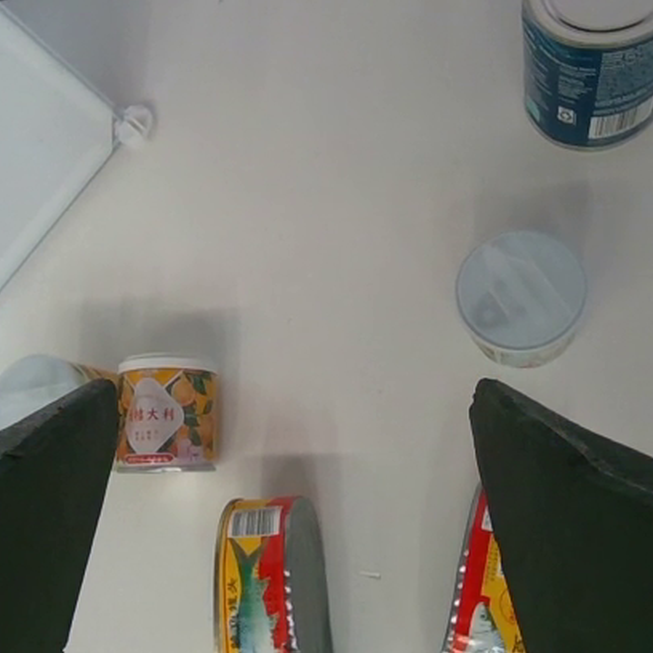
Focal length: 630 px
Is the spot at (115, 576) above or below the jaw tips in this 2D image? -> below
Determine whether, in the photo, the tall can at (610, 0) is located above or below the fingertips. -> above
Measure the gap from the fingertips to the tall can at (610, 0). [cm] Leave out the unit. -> 28.5
